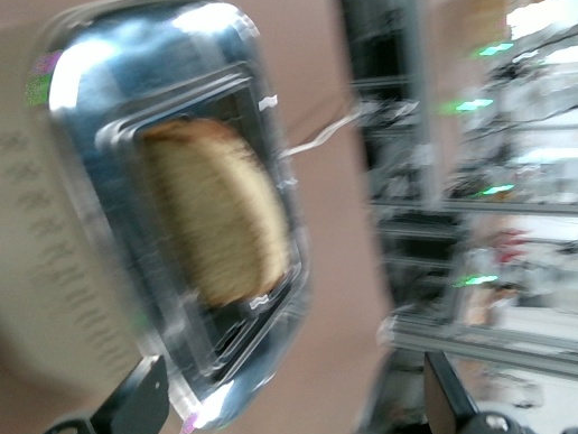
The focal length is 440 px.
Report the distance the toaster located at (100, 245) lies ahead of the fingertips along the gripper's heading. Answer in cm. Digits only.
2.9
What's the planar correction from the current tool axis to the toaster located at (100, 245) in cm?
left by 8.7, up by 3.8
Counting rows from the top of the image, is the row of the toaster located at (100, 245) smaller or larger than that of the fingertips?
smaller
